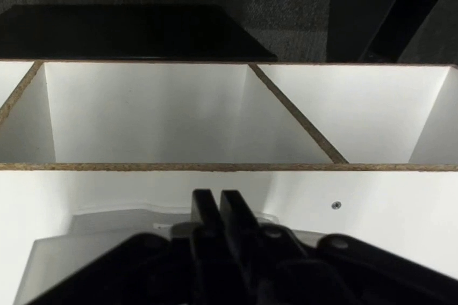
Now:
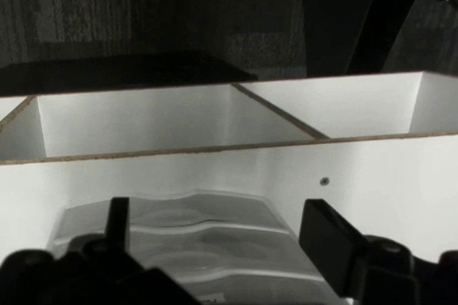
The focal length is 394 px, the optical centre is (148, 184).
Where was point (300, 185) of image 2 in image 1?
[312, 207]
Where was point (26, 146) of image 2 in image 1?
[31, 121]
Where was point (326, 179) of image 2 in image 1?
[338, 203]
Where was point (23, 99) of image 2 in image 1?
[30, 65]
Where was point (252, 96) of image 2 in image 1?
[268, 84]
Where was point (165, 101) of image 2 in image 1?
[178, 76]
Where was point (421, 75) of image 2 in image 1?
[447, 70]
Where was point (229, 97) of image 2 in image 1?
[245, 79]
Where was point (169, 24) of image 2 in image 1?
out of view
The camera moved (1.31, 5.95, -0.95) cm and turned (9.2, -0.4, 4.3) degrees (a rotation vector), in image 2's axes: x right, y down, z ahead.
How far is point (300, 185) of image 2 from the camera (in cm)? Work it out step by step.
Same point in image 1: (312, 207)
Lens distortion: small
With the camera's turn undone = (312, 207) rotated by (-9.2, 0.4, -4.3) degrees = (322, 259)
Disparity in y = 259 - 185 = 74 px
Pixels from centre = 259 - 184 = 75 px
Depth = (focal length * move down - pixels from centre * move ahead) / disparity = (394 * 5.95 - 75 * (-0.95)) / 74 = (2344.3 - (-71.25)) / 74 = 2415.55 / 74 = 32.6 cm
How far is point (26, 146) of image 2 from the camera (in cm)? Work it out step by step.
Same point in image 1: (31, 121)
Lens distortion: small
With the camera's turn undone = (31, 121) rotated by (-9.2, 0.4, -4.3) degrees = (33, 193)
Disparity in y = 193 - 146 = 47 px
Pixels from centre = 193 - 184 = 9 px
Depth = (focal length * move down - pixels from centre * move ahead) / disparity = (394 * 5.95 - 9 * (-0.95)) / 47 = (2344.3 - (-8.55)) / 47 = 2352.85 / 47 = 50.1 cm
